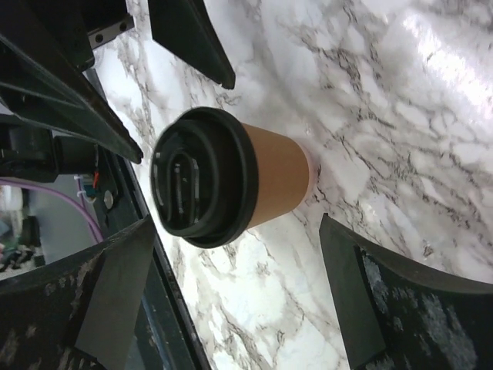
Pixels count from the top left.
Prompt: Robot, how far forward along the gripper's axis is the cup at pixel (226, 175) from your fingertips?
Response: 2.7 centimeters.

